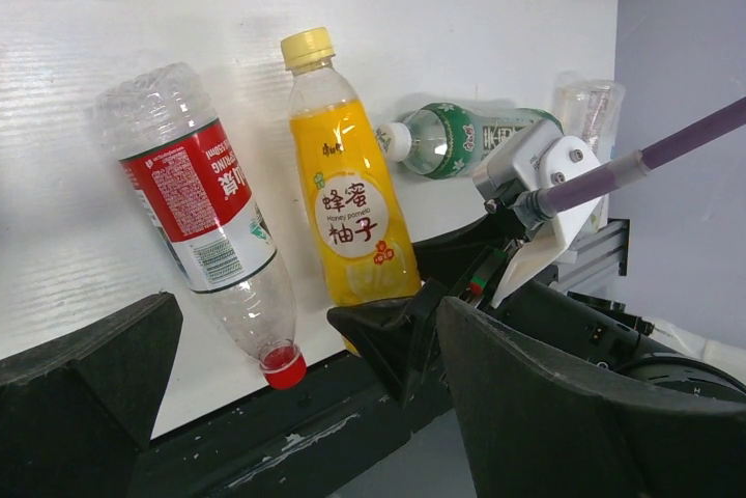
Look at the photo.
### From the viewpoint of someone facing the lens, which side is the yellow cap @ <307, 47> on when compared to the bottle @ <158, 123>, left or right?
Left.

### Viewing this photo upside down, on which side of the bottle @ <158, 123> does the yellow cap @ <307, 47> appear: left or right?
Left.

